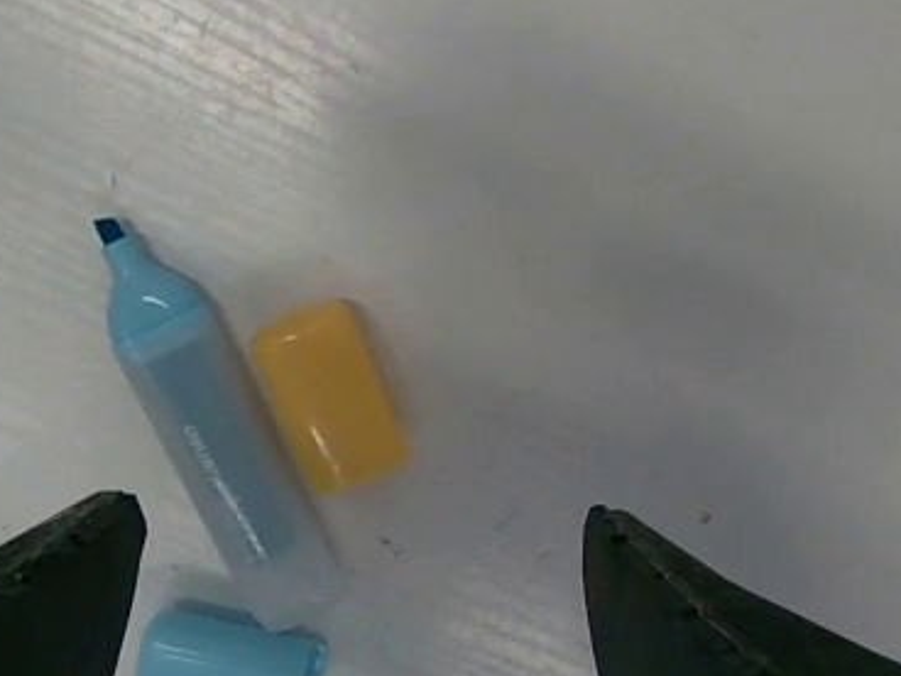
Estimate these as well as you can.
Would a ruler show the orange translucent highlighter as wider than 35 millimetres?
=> No
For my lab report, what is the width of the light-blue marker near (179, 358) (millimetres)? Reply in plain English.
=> Probably around 24 millimetres.
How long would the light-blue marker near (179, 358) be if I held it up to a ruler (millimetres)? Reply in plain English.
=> I'd guess 104 millimetres.
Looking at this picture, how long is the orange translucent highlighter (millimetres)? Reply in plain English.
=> It's about 41 millimetres long.
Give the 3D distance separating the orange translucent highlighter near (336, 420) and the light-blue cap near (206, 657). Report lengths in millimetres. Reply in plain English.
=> I get 67 millimetres.
